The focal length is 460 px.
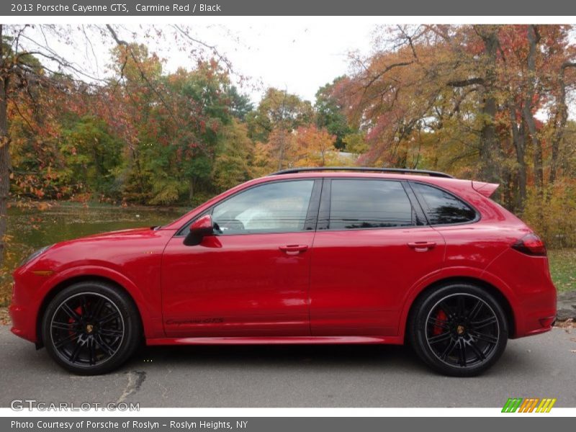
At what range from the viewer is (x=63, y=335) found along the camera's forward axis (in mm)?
3900

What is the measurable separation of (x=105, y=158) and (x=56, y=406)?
55.1m

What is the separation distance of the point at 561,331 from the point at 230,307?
12.6 ft

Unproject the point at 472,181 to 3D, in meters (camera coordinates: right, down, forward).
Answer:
(1.71, -0.32, 4.29)

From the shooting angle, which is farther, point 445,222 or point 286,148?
point 286,148

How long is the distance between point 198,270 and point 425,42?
1920cm

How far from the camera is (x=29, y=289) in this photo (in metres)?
3.89

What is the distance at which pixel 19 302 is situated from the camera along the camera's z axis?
3941 mm

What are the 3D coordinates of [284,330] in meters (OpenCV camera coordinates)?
(-0.03, 0.95, 3.85)

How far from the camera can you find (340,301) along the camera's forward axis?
3.81 meters

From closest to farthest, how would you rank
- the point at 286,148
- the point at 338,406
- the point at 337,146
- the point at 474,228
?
the point at 338,406, the point at 474,228, the point at 286,148, the point at 337,146

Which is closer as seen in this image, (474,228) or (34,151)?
(474,228)

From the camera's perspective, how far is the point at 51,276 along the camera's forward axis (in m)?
3.86

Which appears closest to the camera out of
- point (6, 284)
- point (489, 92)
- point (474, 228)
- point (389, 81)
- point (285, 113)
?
point (474, 228)

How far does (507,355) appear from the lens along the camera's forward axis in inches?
172

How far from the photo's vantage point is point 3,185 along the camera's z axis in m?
7.97

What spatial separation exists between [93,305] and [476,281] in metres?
3.23

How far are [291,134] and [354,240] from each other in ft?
137

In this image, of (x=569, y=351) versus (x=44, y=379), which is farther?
(x=569, y=351)

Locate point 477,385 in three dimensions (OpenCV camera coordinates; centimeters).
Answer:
(151, 135, 367)

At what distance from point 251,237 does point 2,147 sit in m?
6.15

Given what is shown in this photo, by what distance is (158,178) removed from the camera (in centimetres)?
5169

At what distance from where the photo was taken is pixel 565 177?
16.9 metres
